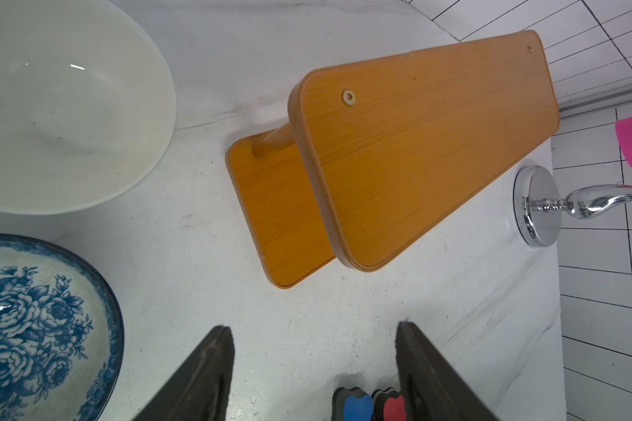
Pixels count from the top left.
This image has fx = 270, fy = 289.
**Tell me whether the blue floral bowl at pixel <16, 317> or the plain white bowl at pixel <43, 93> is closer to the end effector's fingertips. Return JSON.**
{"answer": "blue floral bowl"}

